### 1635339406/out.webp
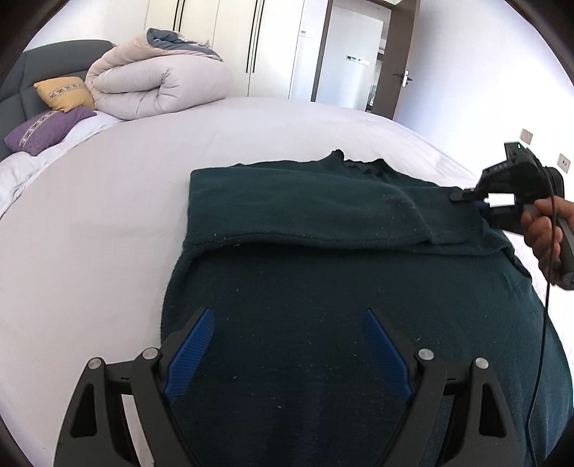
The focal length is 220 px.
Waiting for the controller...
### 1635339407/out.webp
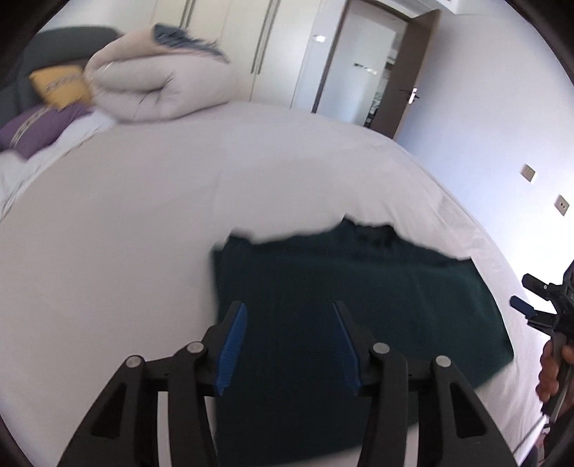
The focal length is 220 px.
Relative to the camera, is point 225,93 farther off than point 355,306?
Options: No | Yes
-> Yes
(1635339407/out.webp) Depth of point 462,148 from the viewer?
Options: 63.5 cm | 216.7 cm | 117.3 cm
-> 117.3 cm
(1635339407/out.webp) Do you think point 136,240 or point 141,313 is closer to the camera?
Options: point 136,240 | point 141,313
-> point 141,313
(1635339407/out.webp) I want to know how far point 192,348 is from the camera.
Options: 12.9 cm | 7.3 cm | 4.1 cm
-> 7.3 cm
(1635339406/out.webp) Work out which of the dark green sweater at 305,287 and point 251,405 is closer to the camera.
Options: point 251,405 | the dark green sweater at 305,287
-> point 251,405
